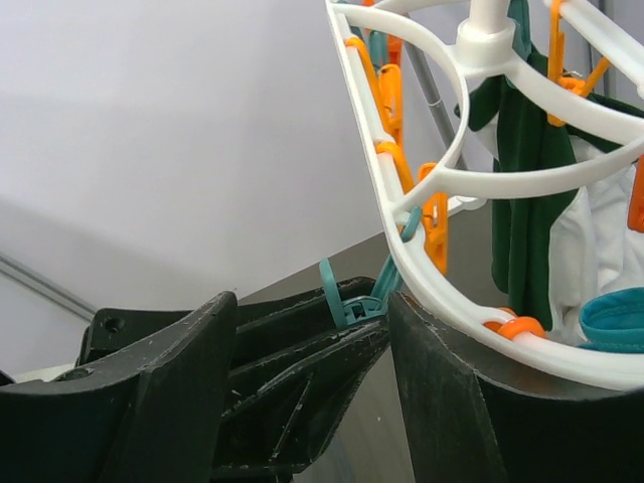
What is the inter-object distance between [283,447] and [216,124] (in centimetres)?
62.0

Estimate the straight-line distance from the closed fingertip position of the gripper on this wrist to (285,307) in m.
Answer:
0.03

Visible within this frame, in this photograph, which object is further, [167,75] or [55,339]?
[55,339]

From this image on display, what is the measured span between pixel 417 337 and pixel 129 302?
40.45 inches

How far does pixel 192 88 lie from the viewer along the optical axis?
2.114ft

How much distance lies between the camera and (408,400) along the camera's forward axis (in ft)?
0.39

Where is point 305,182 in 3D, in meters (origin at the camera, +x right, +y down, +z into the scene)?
(-0.033, -0.125, 0.793)

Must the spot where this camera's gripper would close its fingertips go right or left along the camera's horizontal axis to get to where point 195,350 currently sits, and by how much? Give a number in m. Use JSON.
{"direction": "left", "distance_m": 0.028}

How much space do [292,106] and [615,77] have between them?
54.5cm

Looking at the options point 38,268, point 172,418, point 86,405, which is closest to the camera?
point 86,405

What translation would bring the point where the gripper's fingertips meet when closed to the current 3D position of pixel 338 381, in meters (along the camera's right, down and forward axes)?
(0.011, 0.040, 0.022)

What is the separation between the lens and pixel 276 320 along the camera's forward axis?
6.79 inches

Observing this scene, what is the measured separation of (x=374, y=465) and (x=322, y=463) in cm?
9.3

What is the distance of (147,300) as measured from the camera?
0.99 metres

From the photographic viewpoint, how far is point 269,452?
0.575 feet

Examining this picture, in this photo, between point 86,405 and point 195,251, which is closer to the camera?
point 86,405

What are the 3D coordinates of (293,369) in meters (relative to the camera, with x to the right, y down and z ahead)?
(-0.012, 0.051, 0.161)

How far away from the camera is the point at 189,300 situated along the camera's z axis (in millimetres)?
1005

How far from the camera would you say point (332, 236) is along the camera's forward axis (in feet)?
2.95

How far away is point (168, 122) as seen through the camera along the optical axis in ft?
2.23

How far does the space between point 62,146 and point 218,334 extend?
2.441ft

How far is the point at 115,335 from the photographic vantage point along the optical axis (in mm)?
170

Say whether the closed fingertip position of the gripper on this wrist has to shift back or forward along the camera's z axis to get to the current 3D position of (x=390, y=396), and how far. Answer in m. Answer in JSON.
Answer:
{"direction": "forward", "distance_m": 0.500}

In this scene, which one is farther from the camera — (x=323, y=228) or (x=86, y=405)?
(x=323, y=228)

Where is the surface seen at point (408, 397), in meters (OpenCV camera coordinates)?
(0.026, 0.046, 0.118)

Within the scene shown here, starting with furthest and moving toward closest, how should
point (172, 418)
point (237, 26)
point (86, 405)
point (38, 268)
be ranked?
point (38, 268) → point (237, 26) → point (172, 418) → point (86, 405)

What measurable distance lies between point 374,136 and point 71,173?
2.459 ft
